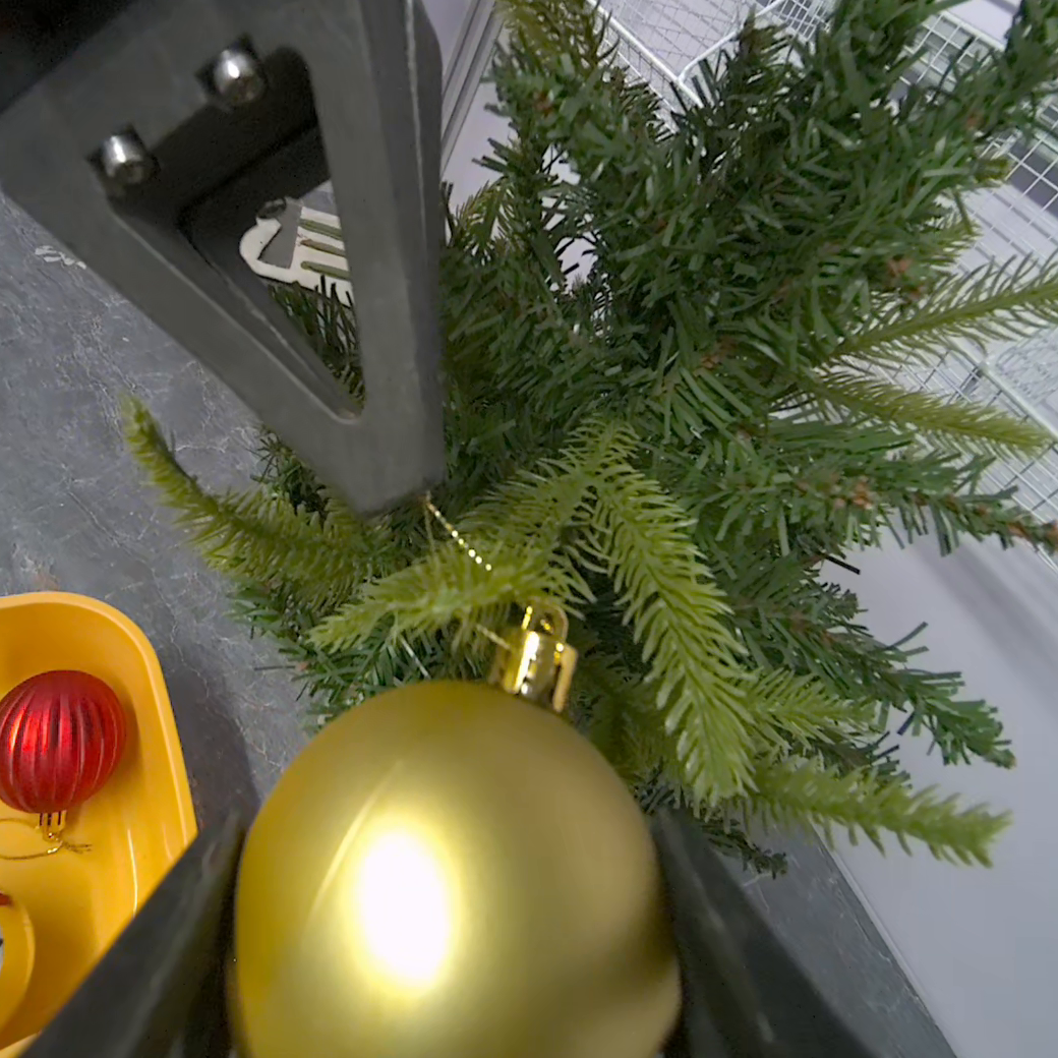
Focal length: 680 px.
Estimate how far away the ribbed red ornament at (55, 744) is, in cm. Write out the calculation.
True size: about 5.4 cm
Opposite edges: (6, 695), (98, 787)
Apparent size = sqrt((98 - 6)^2 + (787 - 695)^2) = 130 px
Depth = focal length * true size / apparent size = 680 * 5.4 / 130 = 28.2 cm
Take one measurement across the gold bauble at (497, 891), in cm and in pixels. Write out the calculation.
True size: about 4.6 cm
Opposite edges: (236, 891), (661, 891)
Apparent size = 661 - 236 = 425 px
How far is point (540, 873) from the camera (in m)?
0.07
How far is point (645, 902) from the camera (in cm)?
7.3
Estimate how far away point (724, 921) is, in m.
0.07
